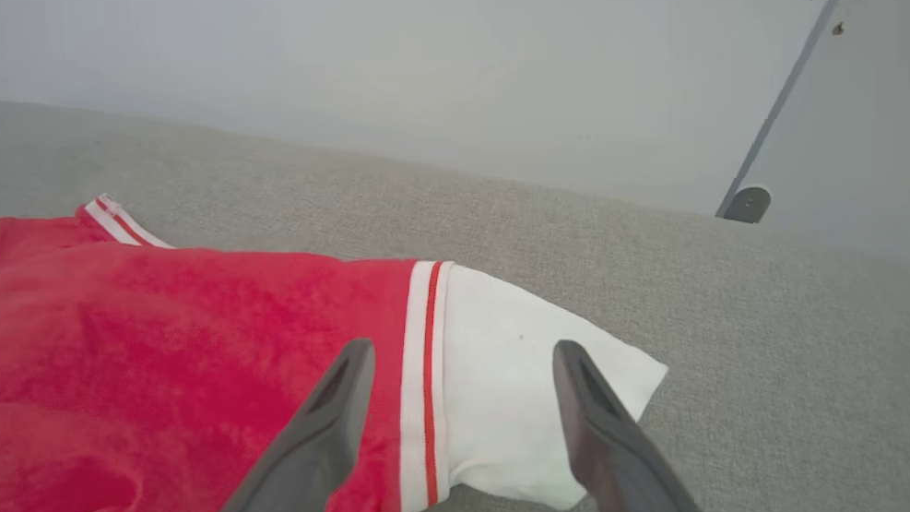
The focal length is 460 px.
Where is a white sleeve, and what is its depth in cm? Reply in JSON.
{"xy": [505, 326], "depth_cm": 19.1}
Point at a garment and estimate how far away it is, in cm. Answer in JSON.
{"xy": [100, 360], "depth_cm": 17.8}
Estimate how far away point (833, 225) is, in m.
0.521
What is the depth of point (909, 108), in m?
0.416
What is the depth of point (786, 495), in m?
0.195
